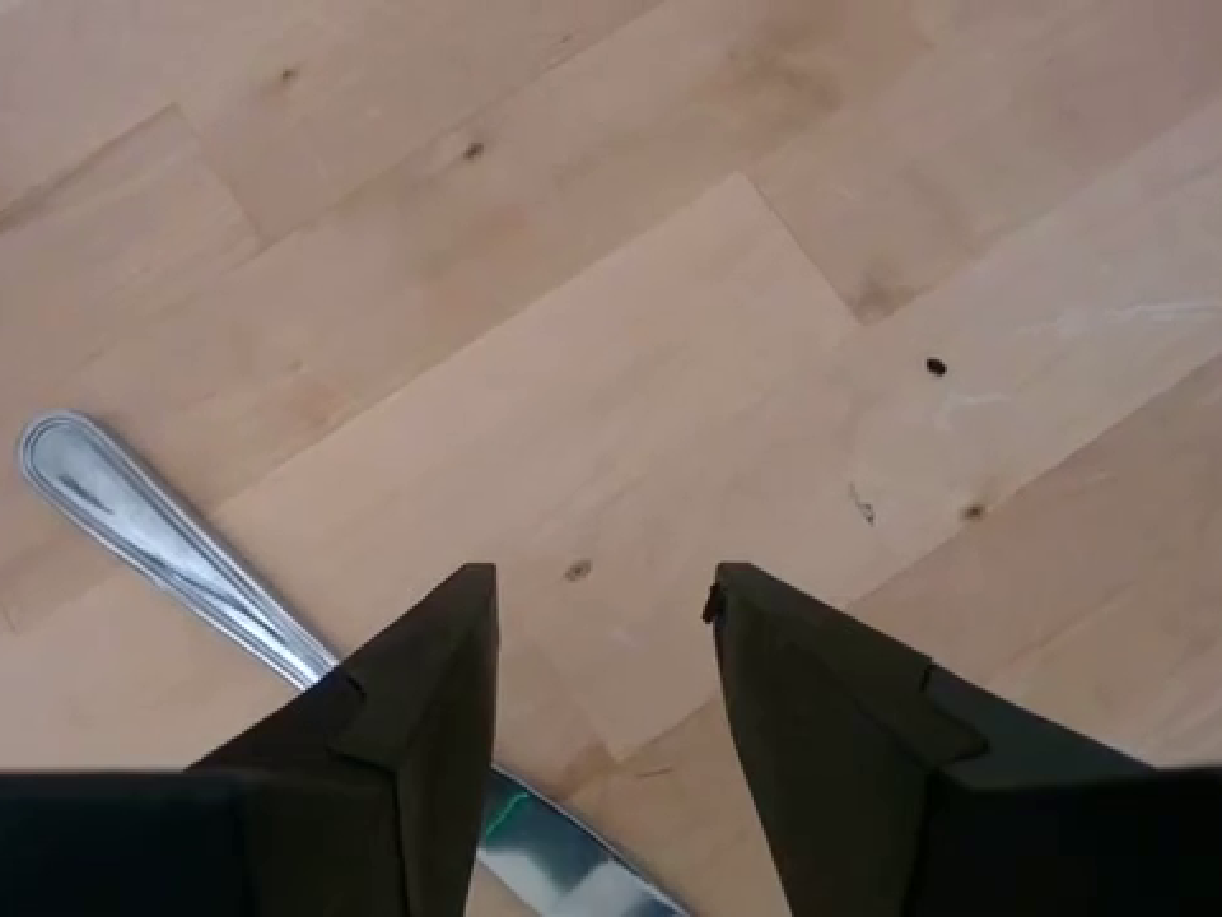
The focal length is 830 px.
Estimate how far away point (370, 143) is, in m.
0.20
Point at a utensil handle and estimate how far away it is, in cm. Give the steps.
Pixel: (87, 475)
Edge pixels: (153, 580), (200, 523)
Span in the image = sqrt((200 - 153)^2 + (580 - 523)^2) = 74 px
True span: about 1.6 cm
Distance from the camera = focal length * true span / span in the image = 830 * 1.6 / 74 = 17.9 cm
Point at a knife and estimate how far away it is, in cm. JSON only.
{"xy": [553, 862], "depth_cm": 16.7}
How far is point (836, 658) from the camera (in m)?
0.08
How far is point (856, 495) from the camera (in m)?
0.18
